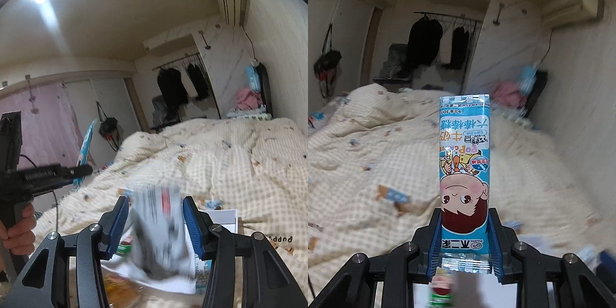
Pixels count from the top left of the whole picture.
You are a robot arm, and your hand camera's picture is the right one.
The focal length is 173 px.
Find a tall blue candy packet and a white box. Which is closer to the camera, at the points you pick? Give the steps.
Tall blue candy packet: pixel (464, 173), depth ≈ 10.6 cm
White box: pixel (485, 302), depth ≈ 20.9 cm
Depths: 10.6 < 20.9
Answer: tall blue candy packet
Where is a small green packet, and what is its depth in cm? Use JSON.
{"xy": [440, 299], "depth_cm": 19.1}
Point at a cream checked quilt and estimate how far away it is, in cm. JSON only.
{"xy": [356, 181], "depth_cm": 36.6}
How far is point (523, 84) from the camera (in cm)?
131.7
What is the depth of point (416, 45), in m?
1.69
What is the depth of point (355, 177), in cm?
37.5
